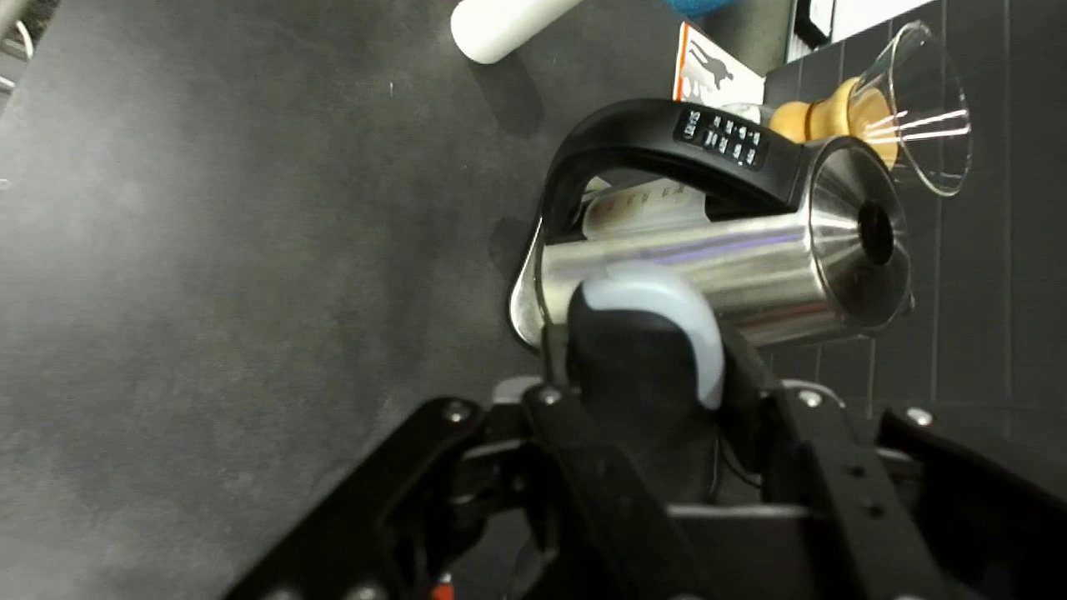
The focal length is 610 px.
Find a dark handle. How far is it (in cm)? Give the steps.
Location: (623, 138)
Endpoints: (547, 177), (796, 145)
Span in the image = √((796 − 547)² + (177 − 145)²) = 251 px
Real span ≈ 15.0 cm
Depth = focal length × real span ÷ span in the image = 610 × 15.0 ÷ 251 = 36.5 cm
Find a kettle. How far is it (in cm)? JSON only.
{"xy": [768, 217], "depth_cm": 33.2}
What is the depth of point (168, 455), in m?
0.348
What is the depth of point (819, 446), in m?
0.102
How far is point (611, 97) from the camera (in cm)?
58.2
